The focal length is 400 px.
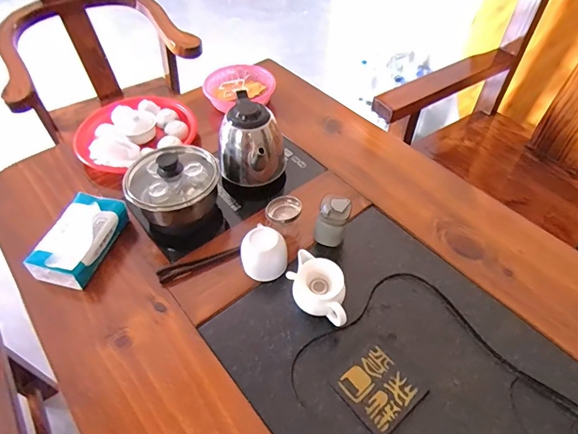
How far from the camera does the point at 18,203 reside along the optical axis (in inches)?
34.20

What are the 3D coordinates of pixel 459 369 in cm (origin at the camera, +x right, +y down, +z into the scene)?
(24.6, 21.9, 57.4)

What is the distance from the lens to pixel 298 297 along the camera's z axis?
607 mm

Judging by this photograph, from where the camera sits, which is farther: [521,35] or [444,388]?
[521,35]

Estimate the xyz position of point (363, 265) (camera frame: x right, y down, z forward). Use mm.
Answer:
(128, 83, 683)

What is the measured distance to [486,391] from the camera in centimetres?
55.3

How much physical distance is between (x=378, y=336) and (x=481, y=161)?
4.073ft

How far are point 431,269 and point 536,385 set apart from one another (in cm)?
21.7

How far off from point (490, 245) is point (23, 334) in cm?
150.5

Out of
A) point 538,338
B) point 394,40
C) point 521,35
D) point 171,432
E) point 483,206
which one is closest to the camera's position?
point 171,432

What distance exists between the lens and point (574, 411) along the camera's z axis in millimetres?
536

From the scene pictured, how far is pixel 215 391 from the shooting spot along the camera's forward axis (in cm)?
54.8

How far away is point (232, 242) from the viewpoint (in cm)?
74.5

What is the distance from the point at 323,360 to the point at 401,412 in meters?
0.123

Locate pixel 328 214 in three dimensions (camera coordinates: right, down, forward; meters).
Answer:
(0.065, -0.003, 0.653)

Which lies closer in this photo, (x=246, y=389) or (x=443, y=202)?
(x=246, y=389)

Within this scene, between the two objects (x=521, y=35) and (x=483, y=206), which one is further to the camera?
(x=521, y=35)

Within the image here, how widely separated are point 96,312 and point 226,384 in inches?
9.94

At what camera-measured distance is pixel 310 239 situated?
0.724 meters

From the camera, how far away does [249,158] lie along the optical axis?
757 mm

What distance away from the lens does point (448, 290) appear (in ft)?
2.153

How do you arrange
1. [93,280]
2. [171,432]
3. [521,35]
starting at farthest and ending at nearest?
[521,35] > [93,280] > [171,432]

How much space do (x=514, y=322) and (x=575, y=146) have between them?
0.881m
